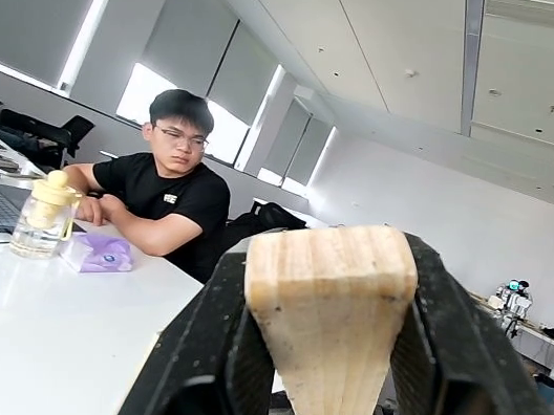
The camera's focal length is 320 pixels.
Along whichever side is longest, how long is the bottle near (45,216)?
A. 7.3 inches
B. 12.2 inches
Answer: A.
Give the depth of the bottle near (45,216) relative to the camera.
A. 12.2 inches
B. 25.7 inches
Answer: B.
